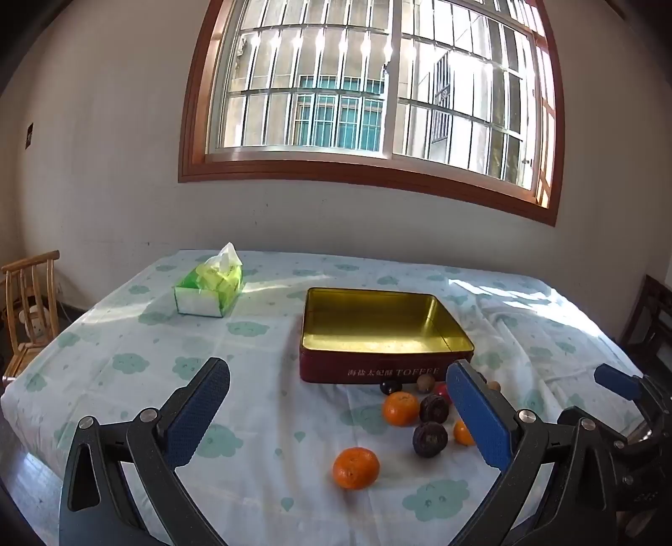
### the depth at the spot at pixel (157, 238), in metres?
About 0.875m from the camera.

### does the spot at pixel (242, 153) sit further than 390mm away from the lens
Yep

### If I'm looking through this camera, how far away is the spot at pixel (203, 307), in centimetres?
Its depth is about 40.3cm.

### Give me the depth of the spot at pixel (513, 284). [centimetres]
Estimated at 71.1cm.

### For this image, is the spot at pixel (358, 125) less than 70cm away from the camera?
Nope

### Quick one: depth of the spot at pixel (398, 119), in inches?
It's 35.1in away.

